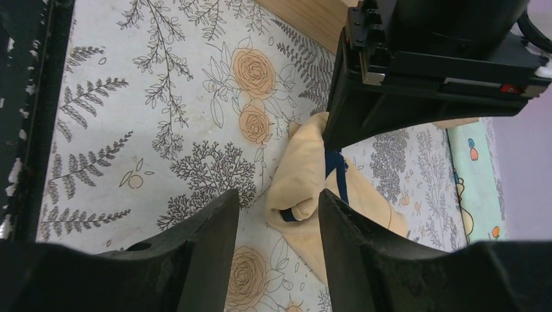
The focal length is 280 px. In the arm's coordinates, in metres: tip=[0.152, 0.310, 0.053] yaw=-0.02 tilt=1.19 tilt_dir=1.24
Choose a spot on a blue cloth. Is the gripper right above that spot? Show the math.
Blue cloth: pixel (336, 164)
Going straight down, the gripper lands at: (232, 198)
Offset right in the picture ≈ 0.088 m
Offset up in the picture ≈ 0.031 m
Picture right, in the arm's axes = (cos(yaw), sin(yaw)) = (cos(-0.02), sin(-0.02)) = (1.000, -0.020)
Picture up, in the arm's axes = (-sin(yaw), cos(yaw)) = (0.020, 1.000)
Move = offset right × picture right + offset up × picture up = 0.088 × (1.000, -0.020) + 0.031 × (0.020, 1.000) = (0.089, 0.029) m
Target = tip + move = (0.152, 0.310) + (0.089, 0.029) = (0.241, 0.339) m
Distance to move = √(0.089² + 0.029²) = 0.094 m
Lined up (within 0.02 m)? 0.094 ≥ 0.02, so no
